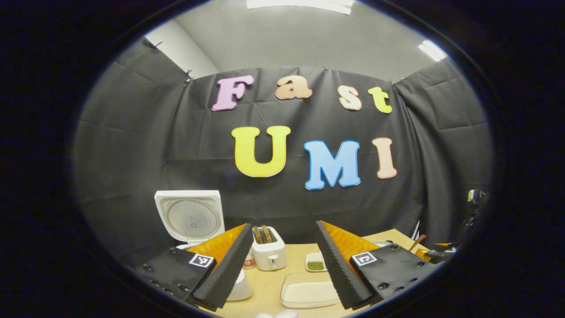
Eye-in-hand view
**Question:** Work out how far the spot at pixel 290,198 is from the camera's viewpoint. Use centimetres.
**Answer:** 78

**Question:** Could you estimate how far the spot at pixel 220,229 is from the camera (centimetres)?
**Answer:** 47

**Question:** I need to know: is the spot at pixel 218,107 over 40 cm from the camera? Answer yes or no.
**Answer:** yes

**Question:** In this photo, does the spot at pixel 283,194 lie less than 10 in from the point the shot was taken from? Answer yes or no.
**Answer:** no

